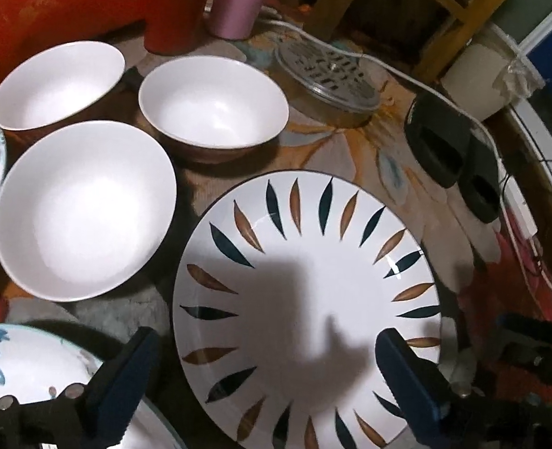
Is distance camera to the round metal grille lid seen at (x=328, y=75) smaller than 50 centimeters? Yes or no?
Yes.
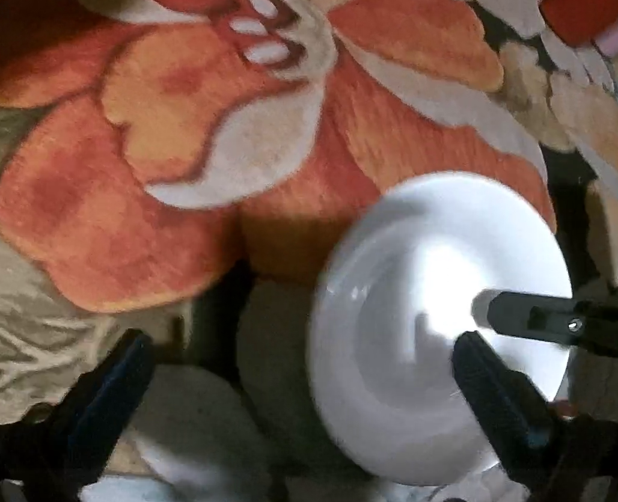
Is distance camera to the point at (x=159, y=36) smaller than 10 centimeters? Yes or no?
No.
